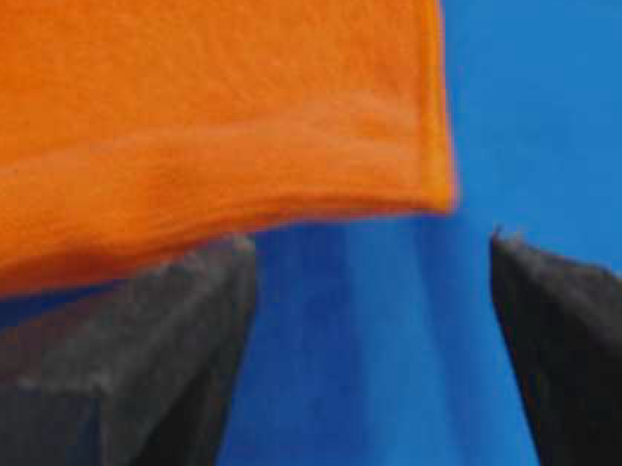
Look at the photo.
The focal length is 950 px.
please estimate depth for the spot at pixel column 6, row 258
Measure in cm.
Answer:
About 21.7 cm
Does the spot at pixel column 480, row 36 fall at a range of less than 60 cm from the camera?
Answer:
Yes
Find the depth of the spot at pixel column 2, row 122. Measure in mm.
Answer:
About 237 mm
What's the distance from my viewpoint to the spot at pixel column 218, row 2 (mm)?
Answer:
About 242 mm
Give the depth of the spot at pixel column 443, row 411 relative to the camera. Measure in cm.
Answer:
About 23.5 cm
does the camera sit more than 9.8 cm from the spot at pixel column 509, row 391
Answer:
Yes
